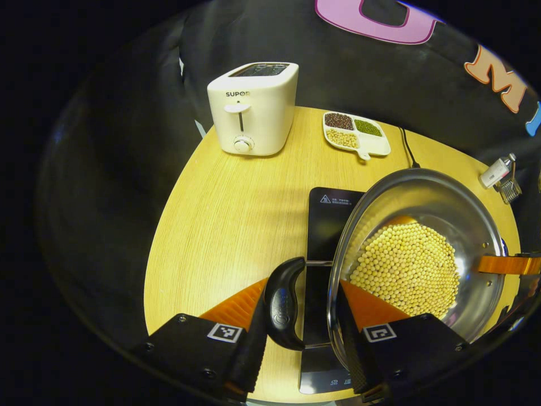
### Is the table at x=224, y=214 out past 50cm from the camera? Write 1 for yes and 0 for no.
0

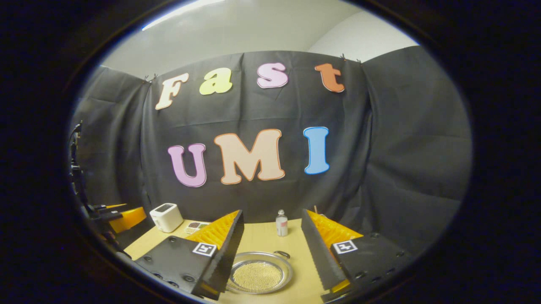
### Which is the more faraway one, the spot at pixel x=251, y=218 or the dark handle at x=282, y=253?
the spot at pixel x=251, y=218

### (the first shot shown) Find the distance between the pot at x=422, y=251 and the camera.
15.2cm, roughly.

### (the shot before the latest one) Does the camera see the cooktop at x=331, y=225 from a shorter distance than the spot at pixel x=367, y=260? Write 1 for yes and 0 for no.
0

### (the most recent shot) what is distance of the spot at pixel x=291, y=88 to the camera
Somewhere near 76.9cm.

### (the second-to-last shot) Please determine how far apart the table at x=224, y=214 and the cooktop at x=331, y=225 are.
roughly 15.6cm

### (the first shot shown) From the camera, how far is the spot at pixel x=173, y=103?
That's 42.2cm.

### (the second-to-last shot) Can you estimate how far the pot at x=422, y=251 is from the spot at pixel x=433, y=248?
approx 2.3cm

